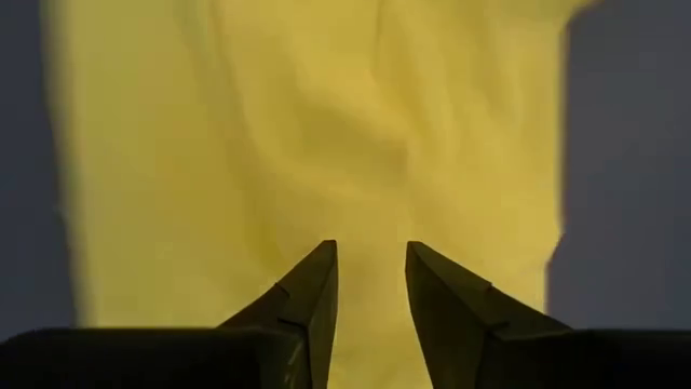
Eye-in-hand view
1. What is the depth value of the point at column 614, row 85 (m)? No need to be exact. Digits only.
0.19
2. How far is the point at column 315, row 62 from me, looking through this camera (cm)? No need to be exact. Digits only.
13
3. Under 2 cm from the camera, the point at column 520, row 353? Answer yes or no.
no
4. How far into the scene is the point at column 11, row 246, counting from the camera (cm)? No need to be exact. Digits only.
11
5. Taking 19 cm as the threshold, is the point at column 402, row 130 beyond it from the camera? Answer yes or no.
no
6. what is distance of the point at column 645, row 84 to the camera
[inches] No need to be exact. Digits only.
8
